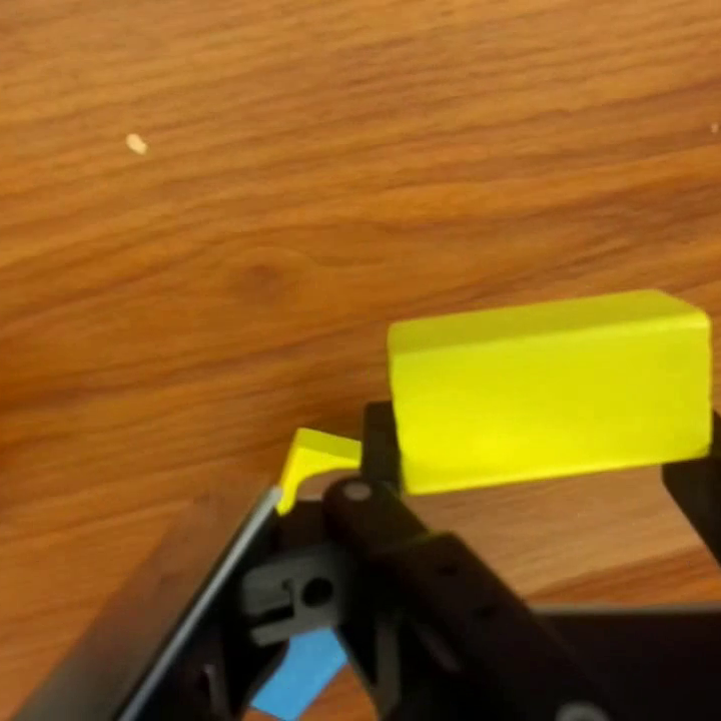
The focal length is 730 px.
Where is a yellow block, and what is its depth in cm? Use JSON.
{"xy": [553, 389], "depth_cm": 13.7}
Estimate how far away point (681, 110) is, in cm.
21.7
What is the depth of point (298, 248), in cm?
22.0
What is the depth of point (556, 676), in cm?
7.4
